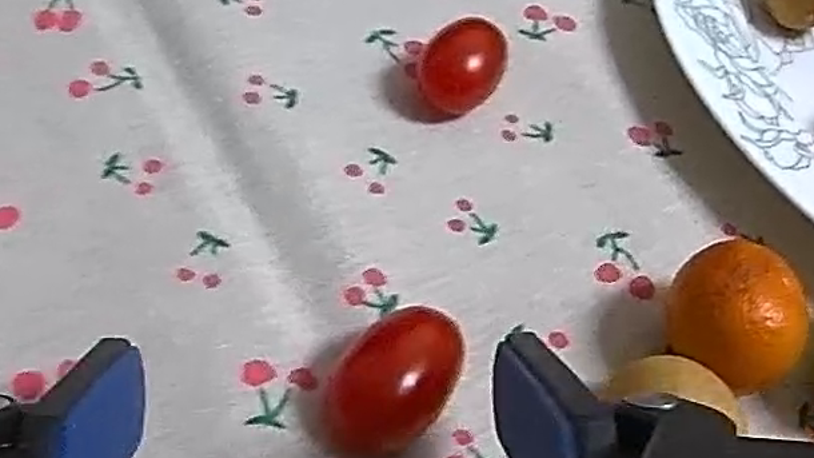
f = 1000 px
Does the red cherry tomato at (392, 378) fit in 0.9 cm of space side to side? no
Compute the real length of the red cherry tomato at (392, 378). Round it. Answer in a sentence. I'd put the red cherry tomato at (392, 378) at 3 cm.
Can you tell how far the red cherry tomato at (392, 378) is from the camera? Round it. Tell me briefly. Around 17 cm.
How much distance separates the camera from the white plate? Round it. Tell me briefly. Estimated at 25 cm.
